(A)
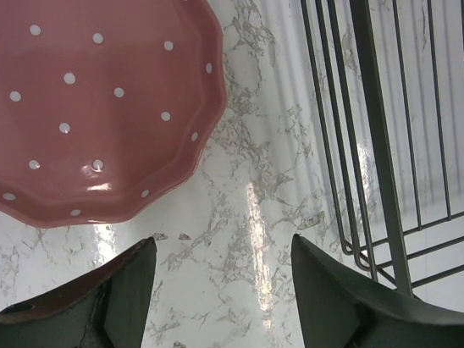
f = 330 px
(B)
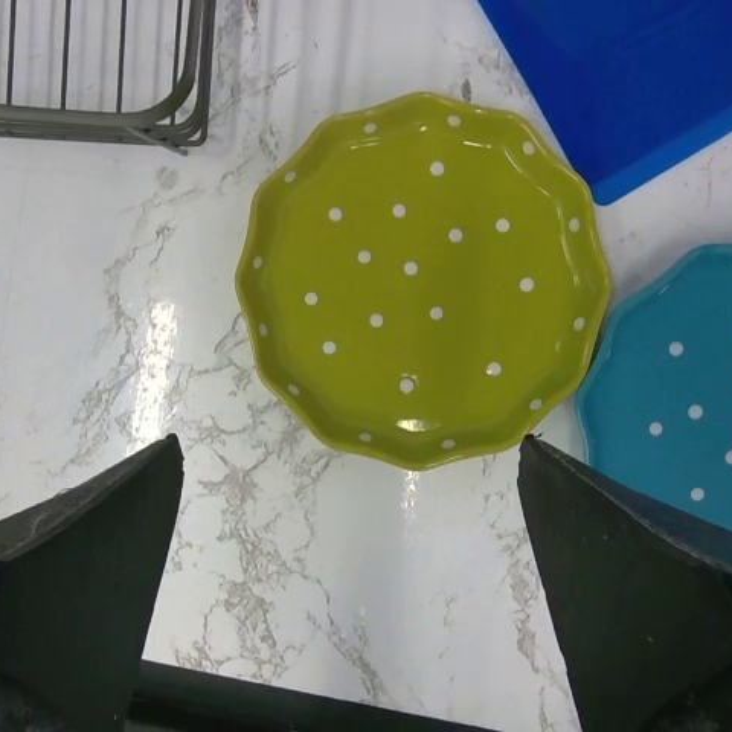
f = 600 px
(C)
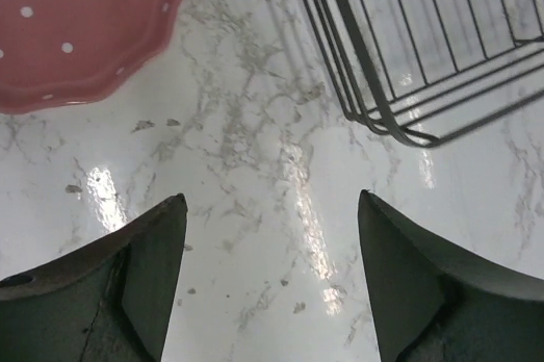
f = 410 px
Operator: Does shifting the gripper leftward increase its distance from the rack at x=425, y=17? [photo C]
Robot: yes
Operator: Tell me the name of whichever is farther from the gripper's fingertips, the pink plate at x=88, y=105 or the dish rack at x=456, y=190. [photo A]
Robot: the dish rack
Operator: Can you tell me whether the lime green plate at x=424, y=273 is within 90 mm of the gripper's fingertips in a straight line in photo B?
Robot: no
